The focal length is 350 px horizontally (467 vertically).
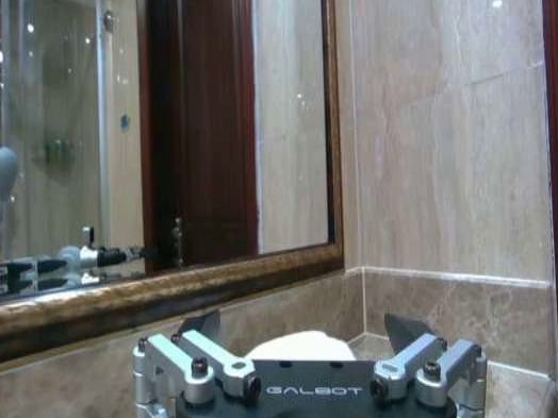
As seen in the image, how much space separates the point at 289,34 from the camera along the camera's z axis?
1.01m

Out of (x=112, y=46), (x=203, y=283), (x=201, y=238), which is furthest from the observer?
(x=112, y=46)

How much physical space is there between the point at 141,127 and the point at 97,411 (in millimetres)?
1278

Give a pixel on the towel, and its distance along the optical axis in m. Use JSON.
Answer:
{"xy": [302, 345], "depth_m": 0.464}

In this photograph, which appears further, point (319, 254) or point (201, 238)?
point (201, 238)

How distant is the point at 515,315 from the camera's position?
0.61 m

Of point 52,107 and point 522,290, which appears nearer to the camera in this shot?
point 522,290

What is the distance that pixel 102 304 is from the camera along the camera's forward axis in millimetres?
418

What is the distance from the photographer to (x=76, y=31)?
1.97 metres

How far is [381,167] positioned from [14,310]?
0.70 meters

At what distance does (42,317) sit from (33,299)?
1.7 cm

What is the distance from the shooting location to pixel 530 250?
60.6cm

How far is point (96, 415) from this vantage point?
415mm

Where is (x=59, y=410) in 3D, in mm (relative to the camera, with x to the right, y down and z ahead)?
(-243, 167, 389)

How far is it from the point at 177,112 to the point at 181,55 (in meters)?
0.19

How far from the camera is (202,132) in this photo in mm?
1433

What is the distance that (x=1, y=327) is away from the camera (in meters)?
0.35

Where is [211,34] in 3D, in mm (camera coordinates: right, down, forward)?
(-269, -522, 1389)
